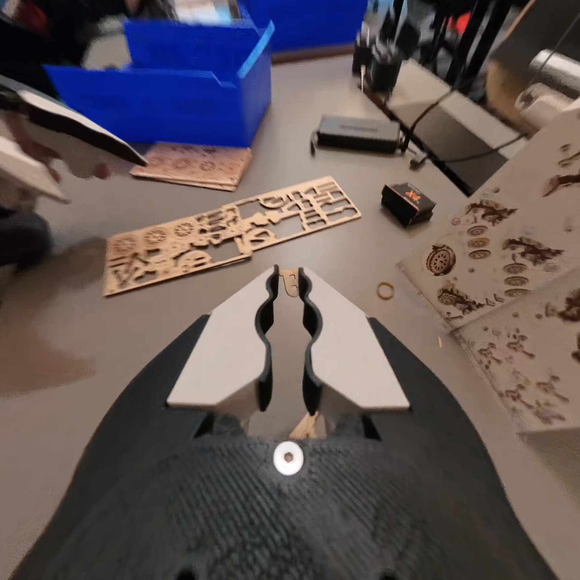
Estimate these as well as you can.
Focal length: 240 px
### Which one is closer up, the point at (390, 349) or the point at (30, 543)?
The point at (390, 349).

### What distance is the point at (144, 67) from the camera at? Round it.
~19 inches.

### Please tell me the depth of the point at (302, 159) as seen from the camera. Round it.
~15 inches.

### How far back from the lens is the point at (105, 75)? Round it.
~13 inches.

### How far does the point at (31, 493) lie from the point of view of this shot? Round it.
~7 inches.

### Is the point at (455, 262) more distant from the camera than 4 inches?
Yep.

